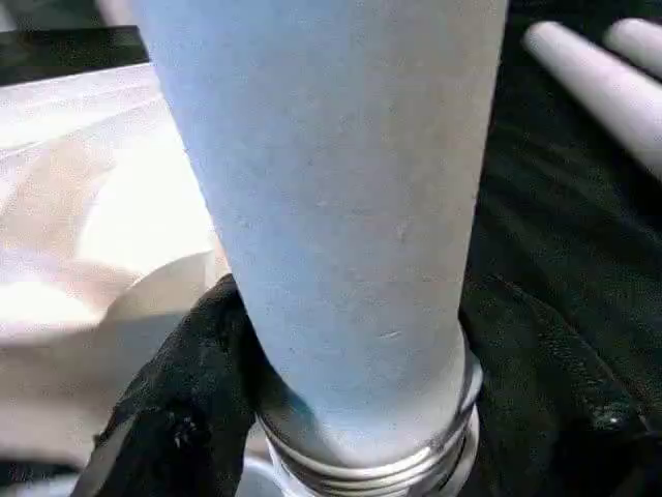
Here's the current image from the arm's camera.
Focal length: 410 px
* **closer to viewer the point at (274, 155) vs the point at (479, 297):** The point at (274, 155)
* **estimated depth of the leg seen at (331, 198):** 2 inches
* **distance between the point at (509, 96) and the leg seen at (331, 198):** 13 inches
